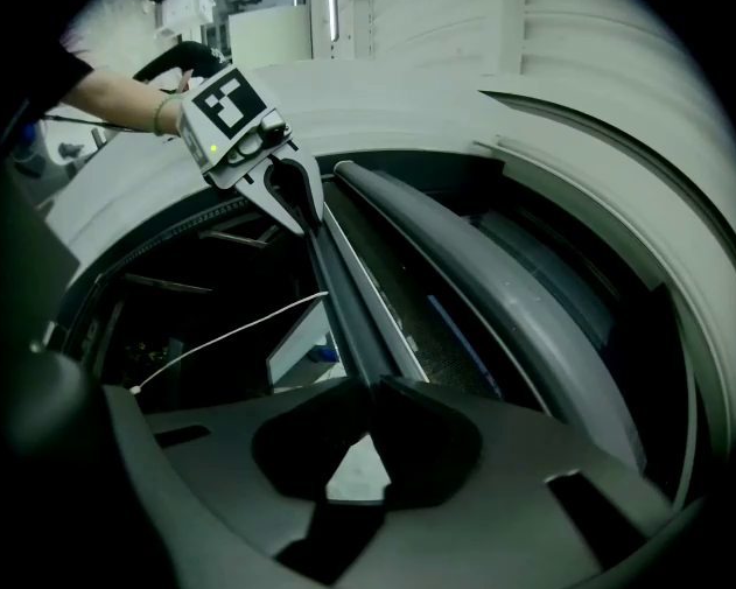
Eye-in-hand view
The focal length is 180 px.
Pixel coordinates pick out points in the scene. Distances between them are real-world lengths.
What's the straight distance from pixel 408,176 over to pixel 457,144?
I'd say 24.3cm.

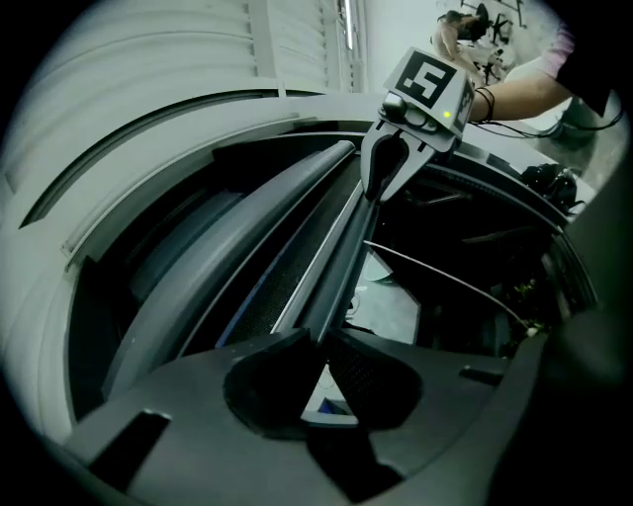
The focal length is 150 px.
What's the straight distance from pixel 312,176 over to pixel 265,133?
I'd say 87.7cm.

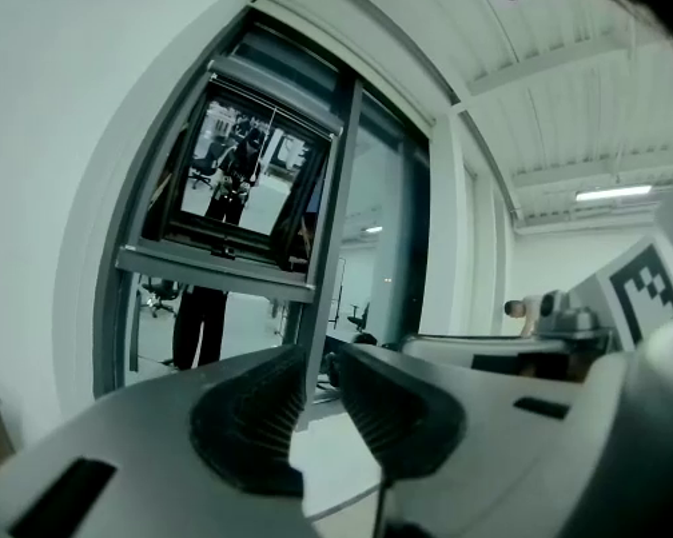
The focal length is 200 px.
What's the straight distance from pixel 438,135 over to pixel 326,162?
I'd say 117.3cm.

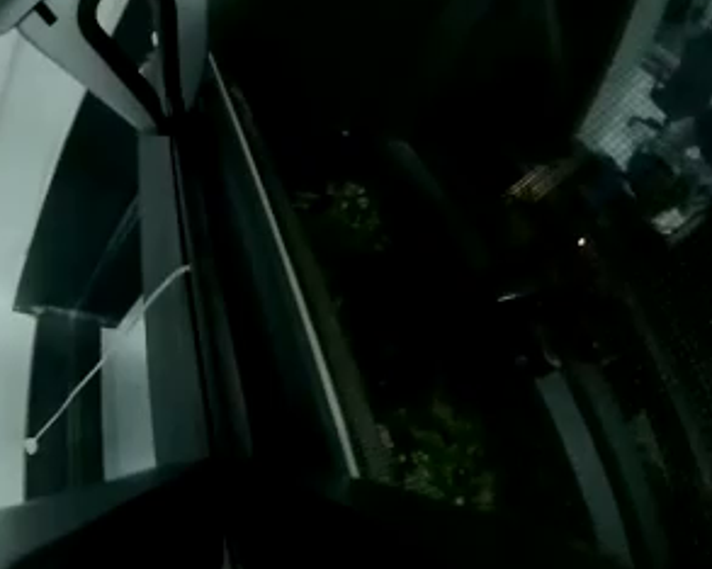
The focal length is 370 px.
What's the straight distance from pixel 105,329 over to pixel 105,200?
I'd say 39.5cm.

